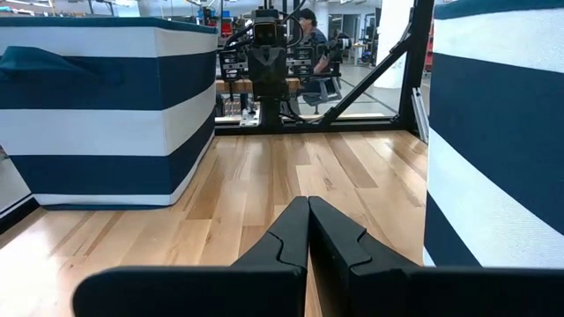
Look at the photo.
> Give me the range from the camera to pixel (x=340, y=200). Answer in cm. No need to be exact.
45 centimetres
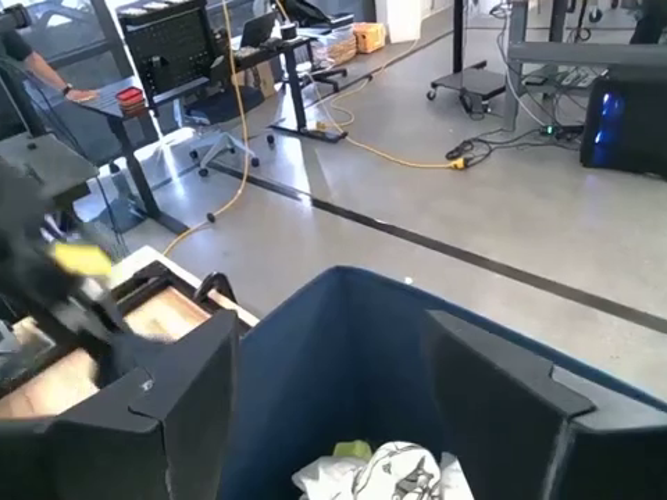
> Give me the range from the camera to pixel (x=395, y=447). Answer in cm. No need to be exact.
37 centimetres
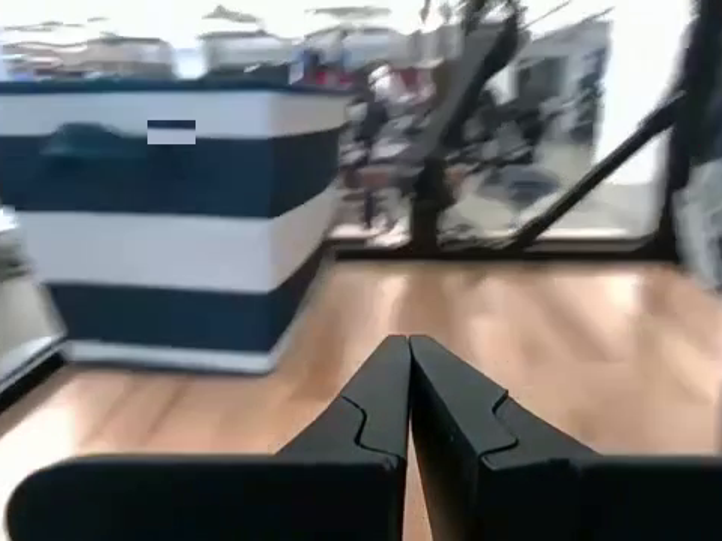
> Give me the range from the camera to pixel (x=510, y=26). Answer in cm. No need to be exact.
72 centimetres
